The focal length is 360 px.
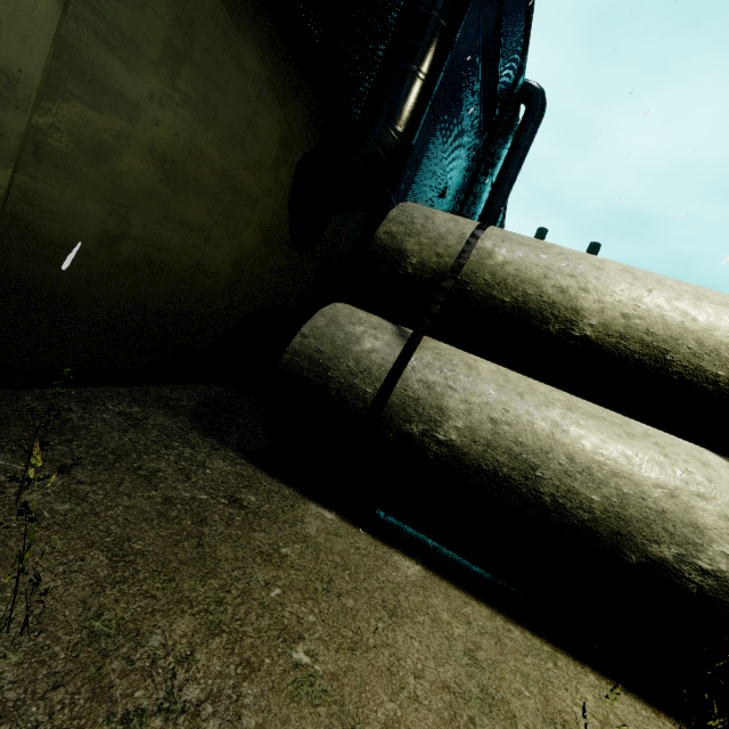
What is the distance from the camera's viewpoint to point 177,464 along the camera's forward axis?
328cm

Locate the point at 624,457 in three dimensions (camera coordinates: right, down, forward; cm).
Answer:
(220, 78, 307)

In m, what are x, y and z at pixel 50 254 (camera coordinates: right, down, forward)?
(-2.99, -1.05, 3.47)

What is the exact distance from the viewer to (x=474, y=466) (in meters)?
3.20

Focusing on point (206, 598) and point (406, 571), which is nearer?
point (206, 598)

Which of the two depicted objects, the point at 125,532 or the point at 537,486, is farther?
the point at 537,486

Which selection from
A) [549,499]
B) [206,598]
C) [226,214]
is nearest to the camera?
[206,598]

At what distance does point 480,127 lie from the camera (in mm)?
14414

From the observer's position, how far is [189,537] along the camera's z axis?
249cm

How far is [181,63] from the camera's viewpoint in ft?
12.5

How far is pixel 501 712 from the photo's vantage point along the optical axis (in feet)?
7.07

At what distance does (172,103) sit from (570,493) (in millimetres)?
5441

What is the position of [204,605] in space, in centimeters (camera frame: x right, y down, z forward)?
(-90, 135, 204)

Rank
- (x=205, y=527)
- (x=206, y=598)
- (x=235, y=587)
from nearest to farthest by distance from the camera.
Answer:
1. (x=206, y=598)
2. (x=235, y=587)
3. (x=205, y=527)

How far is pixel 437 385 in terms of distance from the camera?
11.5 feet

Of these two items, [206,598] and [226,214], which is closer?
[206,598]

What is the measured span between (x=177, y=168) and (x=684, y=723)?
22.6 feet

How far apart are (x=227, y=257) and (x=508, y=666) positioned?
5.62 metres

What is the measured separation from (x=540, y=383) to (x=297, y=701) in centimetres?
340

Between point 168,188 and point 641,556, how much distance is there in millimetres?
5812

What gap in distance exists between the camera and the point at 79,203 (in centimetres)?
351

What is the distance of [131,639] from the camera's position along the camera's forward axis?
172cm

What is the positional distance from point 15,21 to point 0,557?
3.51 metres
